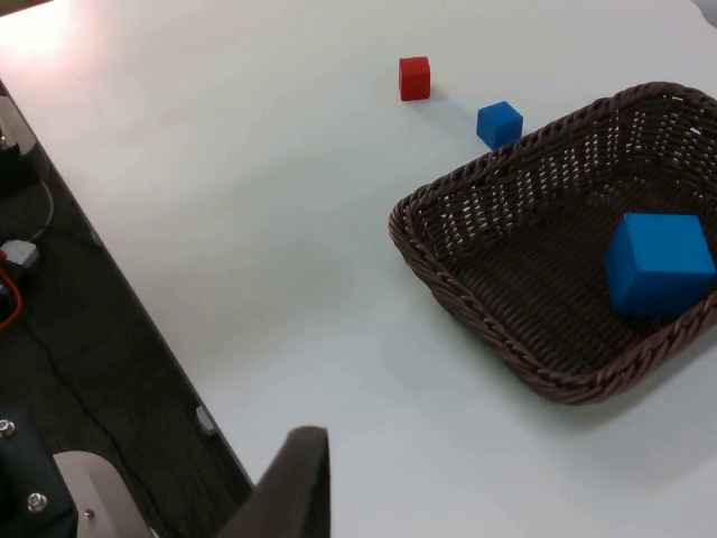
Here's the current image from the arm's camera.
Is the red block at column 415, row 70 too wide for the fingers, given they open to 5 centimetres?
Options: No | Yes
No
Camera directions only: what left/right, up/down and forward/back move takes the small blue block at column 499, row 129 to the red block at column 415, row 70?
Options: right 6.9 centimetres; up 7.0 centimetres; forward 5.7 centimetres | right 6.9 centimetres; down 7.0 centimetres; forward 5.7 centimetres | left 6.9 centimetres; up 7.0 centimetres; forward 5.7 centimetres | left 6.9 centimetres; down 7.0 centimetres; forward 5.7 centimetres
left 6.9 centimetres; up 7.0 centimetres; forward 5.7 centimetres
